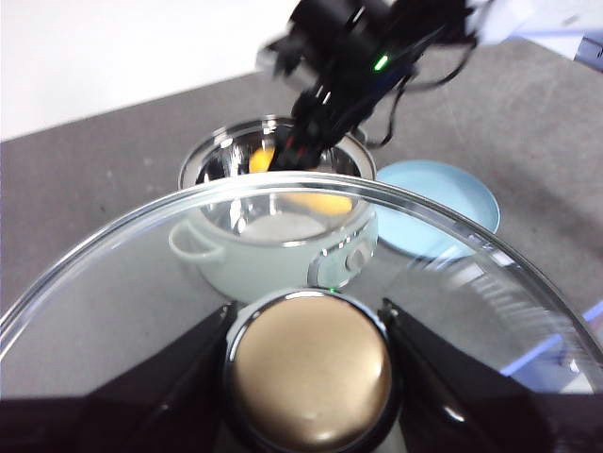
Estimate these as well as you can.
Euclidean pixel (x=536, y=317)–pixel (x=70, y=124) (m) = 0.90
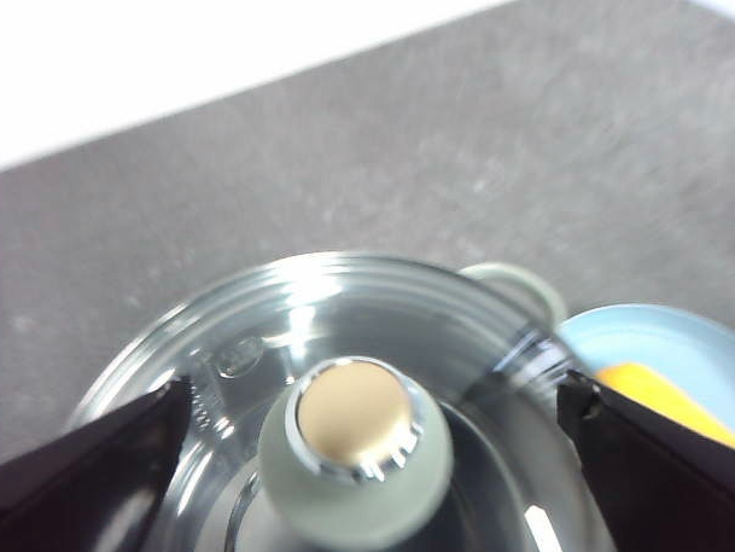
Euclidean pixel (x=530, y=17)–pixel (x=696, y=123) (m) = 0.29
